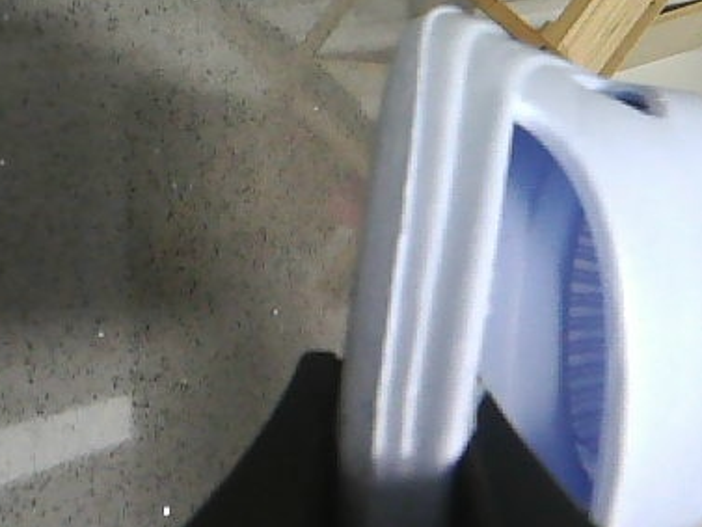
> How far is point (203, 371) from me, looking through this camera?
0.421 meters.
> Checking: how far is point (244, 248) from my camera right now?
0.473 meters.
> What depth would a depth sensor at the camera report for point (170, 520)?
0.387 meters.
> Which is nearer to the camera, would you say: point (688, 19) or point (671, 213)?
Point (671, 213).
